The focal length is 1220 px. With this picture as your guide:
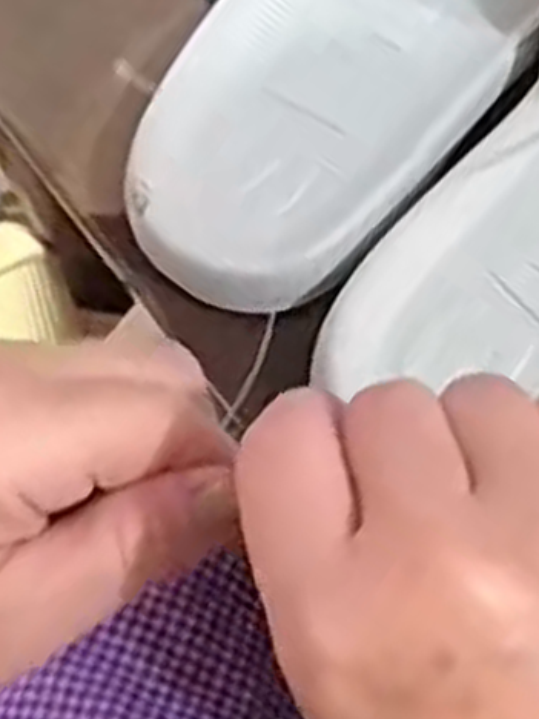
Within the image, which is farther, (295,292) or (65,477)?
(295,292)

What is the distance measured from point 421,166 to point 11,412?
0.580 ft

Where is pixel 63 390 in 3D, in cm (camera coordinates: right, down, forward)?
(-4.0, 0.6, 23.6)

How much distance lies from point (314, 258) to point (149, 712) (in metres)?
0.268

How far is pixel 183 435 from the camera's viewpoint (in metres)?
0.250

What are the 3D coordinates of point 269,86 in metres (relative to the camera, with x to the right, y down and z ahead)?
(0.000, -0.085, 0.374)

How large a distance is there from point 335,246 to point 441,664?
0.193 m

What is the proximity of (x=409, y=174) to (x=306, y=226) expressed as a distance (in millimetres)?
35

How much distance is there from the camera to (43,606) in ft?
0.787

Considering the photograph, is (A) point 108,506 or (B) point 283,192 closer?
(A) point 108,506

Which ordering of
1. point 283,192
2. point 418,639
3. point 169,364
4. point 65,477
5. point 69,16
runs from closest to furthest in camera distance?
1. point 418,639
2. point 65,477
3. point 169,364
4. point 283,192
5. point 69,16

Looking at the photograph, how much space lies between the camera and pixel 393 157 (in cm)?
36.5

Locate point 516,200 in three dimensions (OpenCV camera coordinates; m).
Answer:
(0.073, -0.047, 0.355)

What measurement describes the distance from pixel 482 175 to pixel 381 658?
20.4 cm

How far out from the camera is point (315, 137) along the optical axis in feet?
1.209

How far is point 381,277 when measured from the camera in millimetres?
350

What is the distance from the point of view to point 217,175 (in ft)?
1.196

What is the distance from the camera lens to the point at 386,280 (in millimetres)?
349

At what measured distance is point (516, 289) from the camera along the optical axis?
34.8 centimetres

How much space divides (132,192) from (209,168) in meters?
0.025

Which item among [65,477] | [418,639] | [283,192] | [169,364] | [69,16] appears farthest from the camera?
[69,16]

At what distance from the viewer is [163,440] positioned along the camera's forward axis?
9.70 inches
